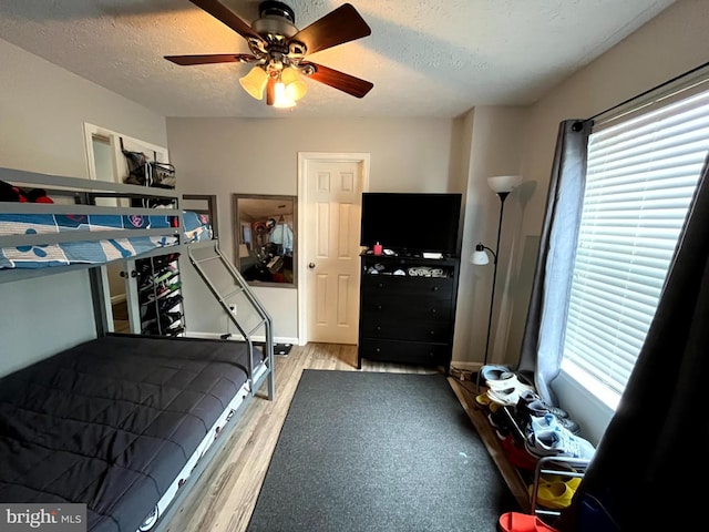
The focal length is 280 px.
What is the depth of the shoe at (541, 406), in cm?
168.9
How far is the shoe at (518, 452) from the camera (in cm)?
158.7
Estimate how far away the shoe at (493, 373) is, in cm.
216.4
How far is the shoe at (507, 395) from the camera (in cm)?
187.6
